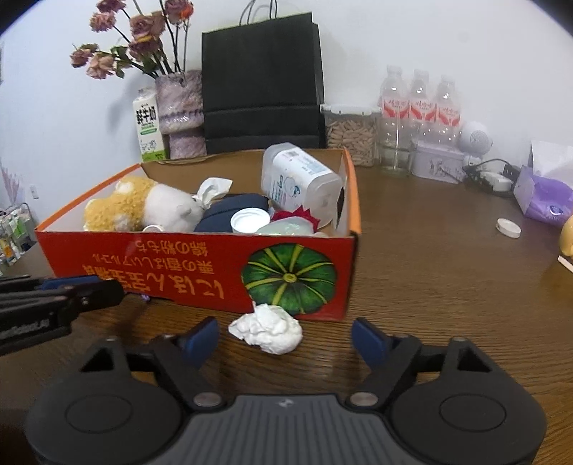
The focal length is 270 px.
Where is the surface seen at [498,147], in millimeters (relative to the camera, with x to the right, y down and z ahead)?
(524, -274, 461)

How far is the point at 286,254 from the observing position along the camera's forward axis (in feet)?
0.496

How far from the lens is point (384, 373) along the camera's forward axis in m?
0.068

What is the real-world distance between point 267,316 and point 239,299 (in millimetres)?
30

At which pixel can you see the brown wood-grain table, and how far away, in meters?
(430, 286), 0.206 meters

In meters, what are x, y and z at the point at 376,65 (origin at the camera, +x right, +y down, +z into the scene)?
(0.200, -0.429, 0.455)

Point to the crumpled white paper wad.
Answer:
[267,333]

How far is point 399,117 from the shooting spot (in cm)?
45.1

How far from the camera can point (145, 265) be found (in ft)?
0.588

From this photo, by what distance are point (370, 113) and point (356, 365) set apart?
0.454 meters

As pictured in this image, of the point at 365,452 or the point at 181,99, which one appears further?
the point at 181,99

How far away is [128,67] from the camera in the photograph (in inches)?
16.69

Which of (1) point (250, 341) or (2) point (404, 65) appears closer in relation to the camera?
(1) point (250, 341)

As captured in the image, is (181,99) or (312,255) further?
(181,99)

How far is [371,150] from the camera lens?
0.483 m

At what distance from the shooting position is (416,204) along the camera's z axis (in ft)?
1.138

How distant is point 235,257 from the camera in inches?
6.26

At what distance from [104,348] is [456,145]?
0.647 m

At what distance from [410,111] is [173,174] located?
47.9 cm
